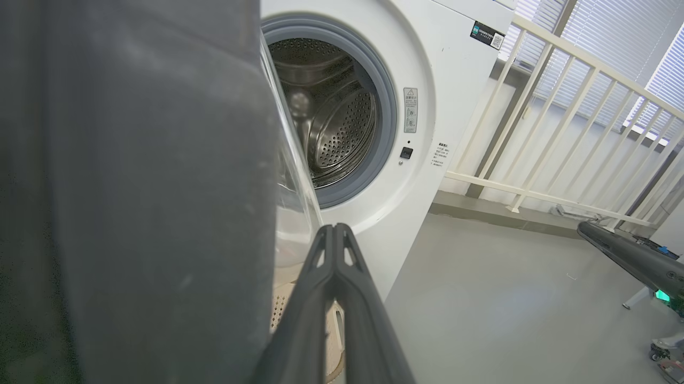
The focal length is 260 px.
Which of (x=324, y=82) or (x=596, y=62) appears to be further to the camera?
(x=596, y=62)

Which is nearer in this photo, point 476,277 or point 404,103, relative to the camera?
point 404,103

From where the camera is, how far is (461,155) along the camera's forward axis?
1.432 m

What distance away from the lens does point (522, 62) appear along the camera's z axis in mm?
1205

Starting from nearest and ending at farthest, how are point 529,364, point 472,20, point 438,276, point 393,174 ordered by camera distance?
1. point 472,20
2. point 393,174
3. point 529,364
4. point 438,276

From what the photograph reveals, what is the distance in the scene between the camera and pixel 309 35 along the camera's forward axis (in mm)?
390

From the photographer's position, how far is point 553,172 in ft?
5.104

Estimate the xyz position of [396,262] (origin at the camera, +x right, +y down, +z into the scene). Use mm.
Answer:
(130, 173, 607)

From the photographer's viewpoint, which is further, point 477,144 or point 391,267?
point 477,144

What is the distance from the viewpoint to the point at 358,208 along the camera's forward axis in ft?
1.789

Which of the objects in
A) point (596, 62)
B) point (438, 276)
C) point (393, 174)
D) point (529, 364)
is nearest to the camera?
point (393, 174)

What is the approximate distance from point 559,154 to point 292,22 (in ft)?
5.734

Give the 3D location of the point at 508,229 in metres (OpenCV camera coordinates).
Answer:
(0.978, 0.249, 1.516)

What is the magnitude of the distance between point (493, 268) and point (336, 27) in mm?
1111

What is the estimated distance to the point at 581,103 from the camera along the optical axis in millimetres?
1350

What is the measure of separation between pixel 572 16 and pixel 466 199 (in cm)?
100.2

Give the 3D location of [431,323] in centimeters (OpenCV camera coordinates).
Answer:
(25.4, 37.8, 72.6)

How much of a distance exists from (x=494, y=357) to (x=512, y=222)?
3.595 feet

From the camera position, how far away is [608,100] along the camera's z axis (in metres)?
1.360

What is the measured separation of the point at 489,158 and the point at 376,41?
1.317 metres

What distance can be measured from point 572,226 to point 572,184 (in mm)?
270

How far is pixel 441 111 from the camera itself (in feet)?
1.522

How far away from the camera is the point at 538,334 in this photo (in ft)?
2.617
